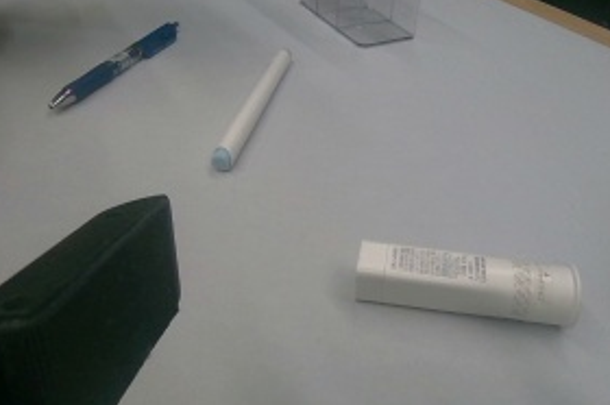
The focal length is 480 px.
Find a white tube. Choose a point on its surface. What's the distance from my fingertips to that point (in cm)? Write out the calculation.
Where the fingertips would meet: pixel (383, 210), depth ≈ 11.2 cm
White tube: pixel (469, 281), depth ≈ 18.7 cm
Forward = object depth - fingertip depth = 18.7 - 11.2 = 7.5 cm
Right of the fingertips ≈ 4.0 cm
Down from the fingertips ≈ 3.3 cm
Distance = sqrt(forward^2 + right^2 + down^2) = sqrt(7.5^2 + 4.0^2 + 3.3^2) = 9.1 cm
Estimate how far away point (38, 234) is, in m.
0.222
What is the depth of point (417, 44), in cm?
42.1
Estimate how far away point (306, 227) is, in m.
0.236
